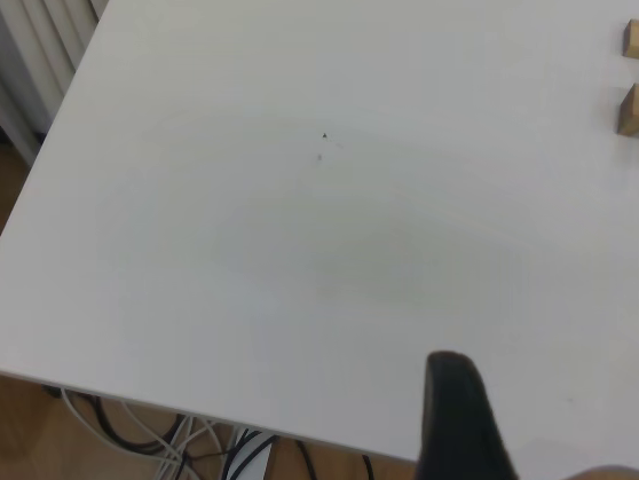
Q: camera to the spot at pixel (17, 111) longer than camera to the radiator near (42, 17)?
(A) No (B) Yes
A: B
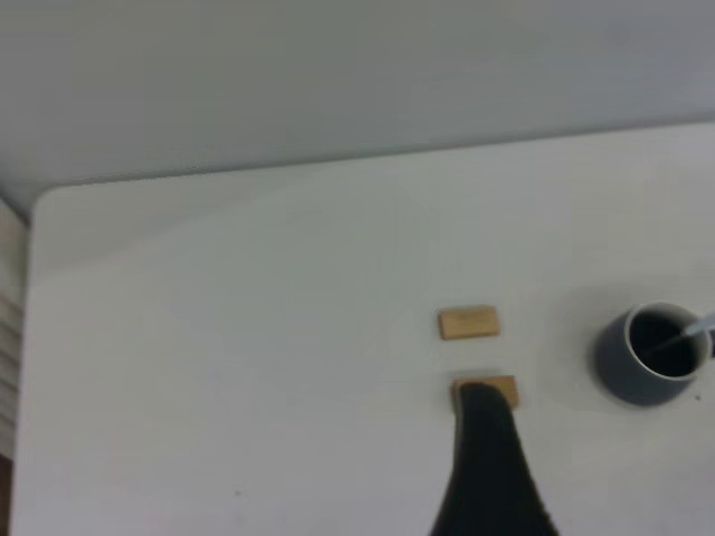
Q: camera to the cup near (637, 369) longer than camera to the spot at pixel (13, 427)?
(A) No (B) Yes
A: A
